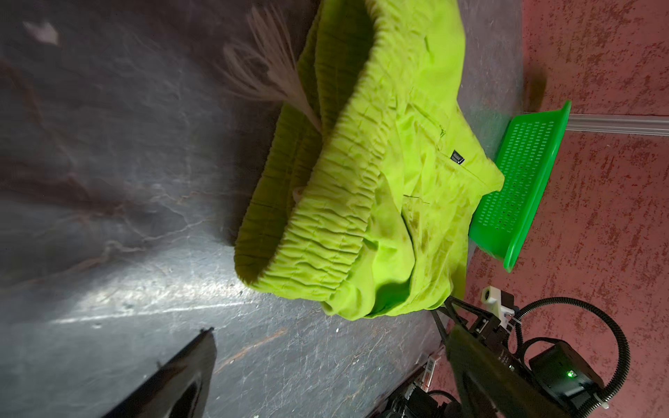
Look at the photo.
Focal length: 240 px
(1) fingertips to the lime green thin fabric shorts located at (363, 248), full move in tool frame pls
In centimetres, please.
Solution: 1.9 right; 0.9 up; 4.7 forward
